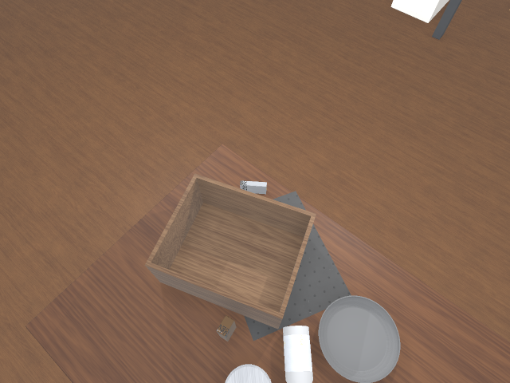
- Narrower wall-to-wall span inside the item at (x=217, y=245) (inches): 7.4
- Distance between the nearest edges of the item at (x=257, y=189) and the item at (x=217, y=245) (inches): 2.0
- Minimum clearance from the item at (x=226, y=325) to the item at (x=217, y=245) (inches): 0.9
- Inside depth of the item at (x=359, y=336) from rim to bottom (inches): 0.7
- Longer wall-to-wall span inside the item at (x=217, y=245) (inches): 9.5
